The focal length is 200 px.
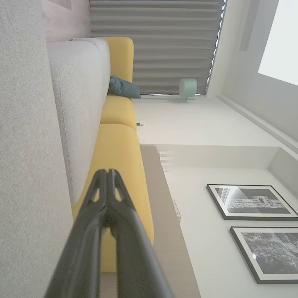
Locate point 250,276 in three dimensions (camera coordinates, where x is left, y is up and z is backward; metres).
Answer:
(-0.631, -0.795, -1.355)

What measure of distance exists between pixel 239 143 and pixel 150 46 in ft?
7.214

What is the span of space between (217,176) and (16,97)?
2.290m

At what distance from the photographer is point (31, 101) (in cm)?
25.4

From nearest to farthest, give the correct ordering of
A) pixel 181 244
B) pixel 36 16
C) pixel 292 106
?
pixel 36 16, pixel 181 244, pixel 292 106

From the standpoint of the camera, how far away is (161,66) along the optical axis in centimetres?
368.3

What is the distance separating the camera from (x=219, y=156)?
2371mm

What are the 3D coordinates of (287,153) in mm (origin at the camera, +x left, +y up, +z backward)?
(-1359, -50, -2301)

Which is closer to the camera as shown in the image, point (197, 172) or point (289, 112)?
point (197, 172)

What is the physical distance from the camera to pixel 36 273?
26.2 cm

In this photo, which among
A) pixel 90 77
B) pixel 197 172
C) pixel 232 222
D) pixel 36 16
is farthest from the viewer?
pixel 197 172

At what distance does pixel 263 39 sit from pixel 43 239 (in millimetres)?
3636

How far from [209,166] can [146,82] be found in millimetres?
2082

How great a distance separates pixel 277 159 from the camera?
240.1 cm

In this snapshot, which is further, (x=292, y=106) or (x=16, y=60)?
(x=292, y=106)

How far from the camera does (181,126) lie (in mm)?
2678

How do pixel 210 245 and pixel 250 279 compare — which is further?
pixel 210 245

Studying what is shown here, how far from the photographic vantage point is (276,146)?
2.414 meters

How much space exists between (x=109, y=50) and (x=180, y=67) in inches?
61.32

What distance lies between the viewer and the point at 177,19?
337.2cm

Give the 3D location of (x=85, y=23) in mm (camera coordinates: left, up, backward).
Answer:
(877, 1748, -2728)

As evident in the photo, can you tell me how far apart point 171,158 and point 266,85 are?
1.742 m

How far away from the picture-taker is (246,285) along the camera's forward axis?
50.94 inches
